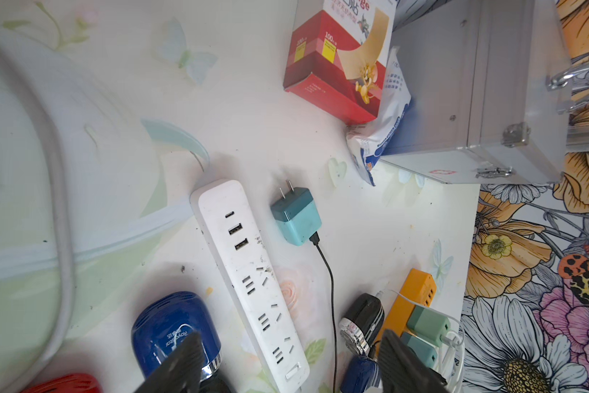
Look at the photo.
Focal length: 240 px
Operator: Swiping the power strip toward the gripper: right or left, from the camera's view?
Robot: right
Operator: To get farther from the power strip, which way should the gripper slide sideways in the camera's view, right or left?
Robot: right
